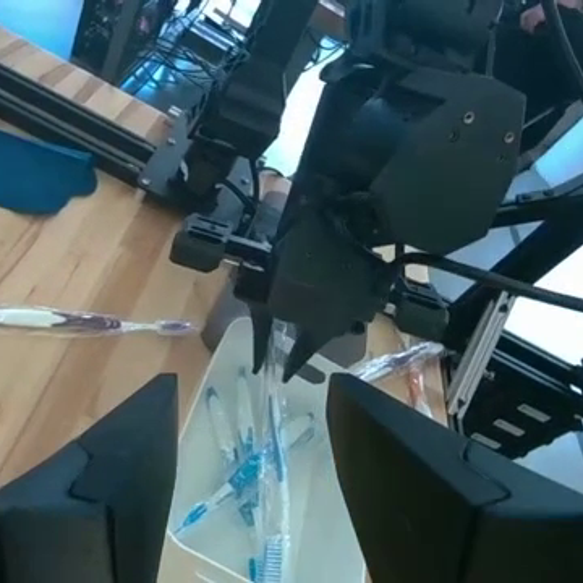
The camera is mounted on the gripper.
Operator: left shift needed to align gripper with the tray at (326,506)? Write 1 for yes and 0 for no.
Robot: 0
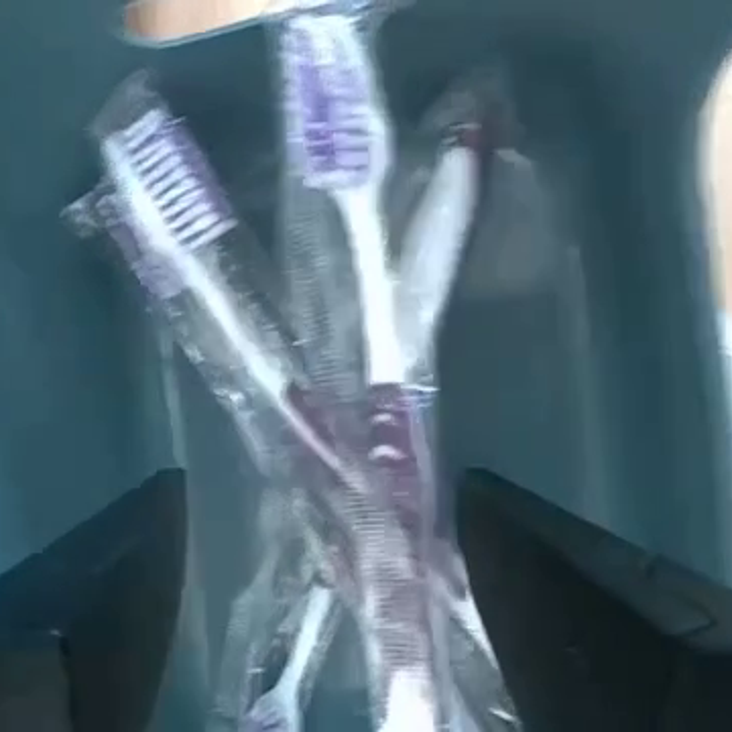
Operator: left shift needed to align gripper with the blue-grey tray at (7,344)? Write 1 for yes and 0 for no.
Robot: 1
